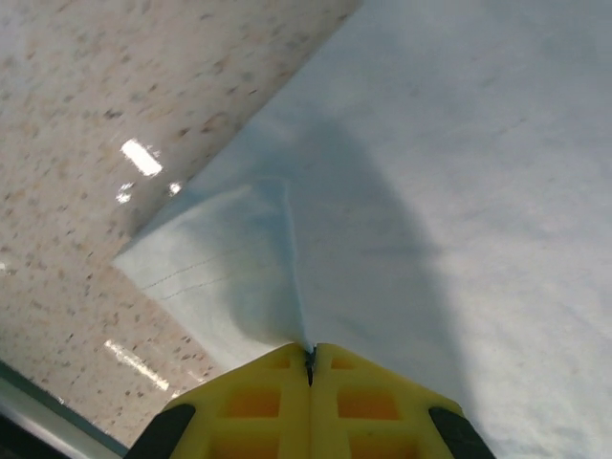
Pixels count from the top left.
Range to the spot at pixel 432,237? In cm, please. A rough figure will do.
Around 15 cm.
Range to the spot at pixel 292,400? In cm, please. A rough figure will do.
Around 7 cm.
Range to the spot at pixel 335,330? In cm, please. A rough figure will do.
Around 17 cm.
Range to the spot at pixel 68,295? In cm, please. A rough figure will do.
Around 17 cm.
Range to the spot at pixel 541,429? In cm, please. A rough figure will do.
Around 19 cm.
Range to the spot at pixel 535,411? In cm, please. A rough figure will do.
Around 19 cm.
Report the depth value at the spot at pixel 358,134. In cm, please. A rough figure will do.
Around 14 cm.
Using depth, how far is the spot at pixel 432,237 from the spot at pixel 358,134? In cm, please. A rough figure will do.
Around 5 cm.
